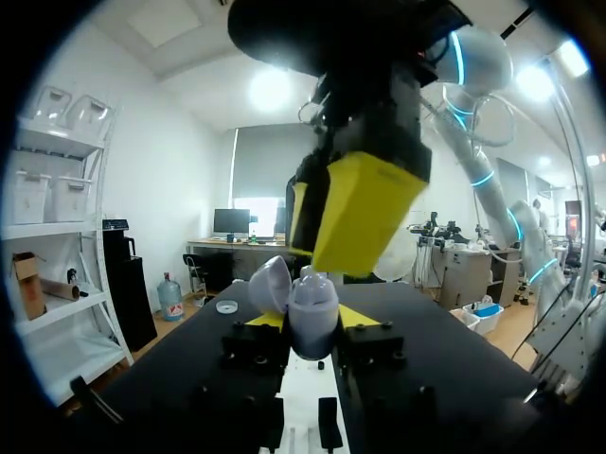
Query: Which is closer to the camera if you compare the point at (x=282, y=252) and the lavender earbud case at (x=312, y=313)?
Result: The lavender earbud case at (x=312, y=313)
Query: I'd like to know which is nearer the camera: the point at (x=342, y=196) or the point at (x=189, y=176).
Result: The point at (x=342, y=196)
Query: which is nearer, the point at (x=186, y=165) or the point at (x=311, y=377)
Result: The point at (x=311, y=377)
Query: Which is closer: the point at (x=358, y=181), the point at (x=298, y=127)?
Result: The point at (x=358, y=181)
Query: Distance between the point at (x=298, y=127) and the point at (x=358, y=181) please
Result: 123.9 in
